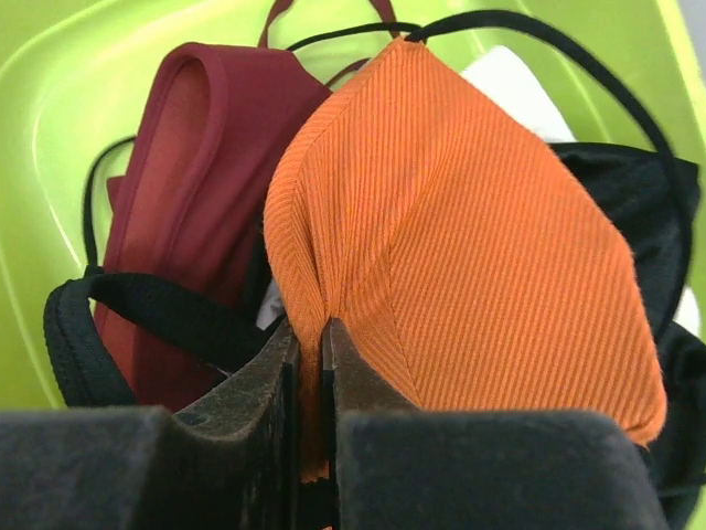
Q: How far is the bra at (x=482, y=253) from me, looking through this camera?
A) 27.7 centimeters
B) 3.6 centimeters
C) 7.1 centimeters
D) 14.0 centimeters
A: D)
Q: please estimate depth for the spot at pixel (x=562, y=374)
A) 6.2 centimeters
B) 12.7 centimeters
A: B)
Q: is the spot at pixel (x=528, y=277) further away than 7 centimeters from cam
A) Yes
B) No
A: A)
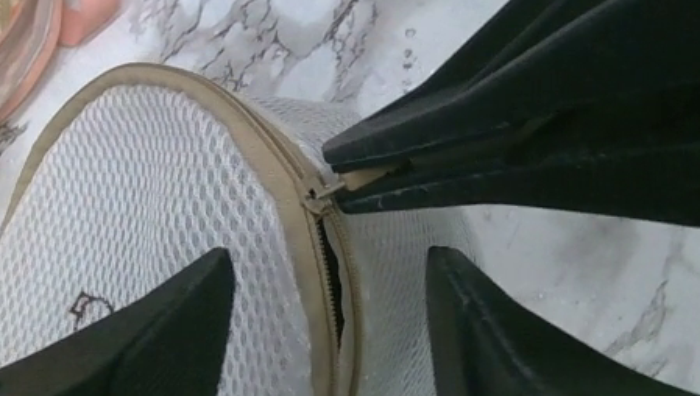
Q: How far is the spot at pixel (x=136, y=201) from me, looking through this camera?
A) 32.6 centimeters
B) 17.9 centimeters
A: B)
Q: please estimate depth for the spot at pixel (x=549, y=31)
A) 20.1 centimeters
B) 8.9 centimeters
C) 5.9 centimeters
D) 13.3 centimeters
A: D)
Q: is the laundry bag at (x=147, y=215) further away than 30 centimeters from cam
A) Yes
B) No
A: B)
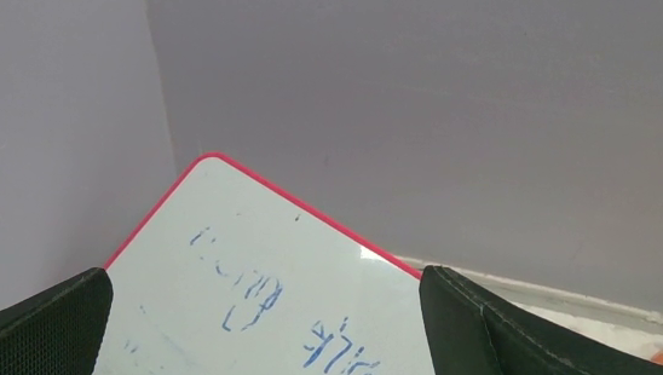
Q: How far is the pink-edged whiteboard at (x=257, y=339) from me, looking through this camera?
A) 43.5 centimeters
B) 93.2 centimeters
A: A)
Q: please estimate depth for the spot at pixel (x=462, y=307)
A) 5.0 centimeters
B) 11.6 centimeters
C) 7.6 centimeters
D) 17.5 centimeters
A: B)
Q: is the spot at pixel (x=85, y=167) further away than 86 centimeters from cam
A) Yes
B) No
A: B)
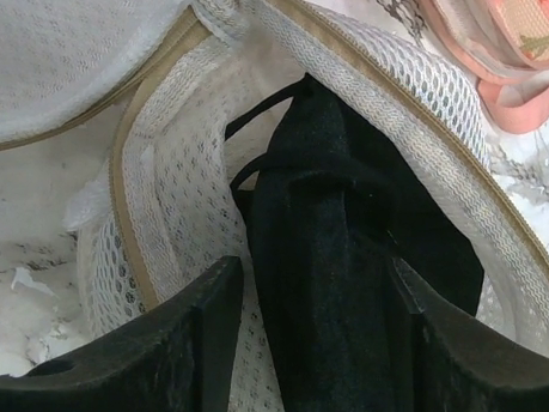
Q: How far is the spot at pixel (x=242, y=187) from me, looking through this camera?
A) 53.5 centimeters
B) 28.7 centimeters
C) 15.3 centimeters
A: C)
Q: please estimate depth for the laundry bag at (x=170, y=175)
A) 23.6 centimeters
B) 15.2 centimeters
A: B)
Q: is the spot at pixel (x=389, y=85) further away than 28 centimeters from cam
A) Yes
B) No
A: B)
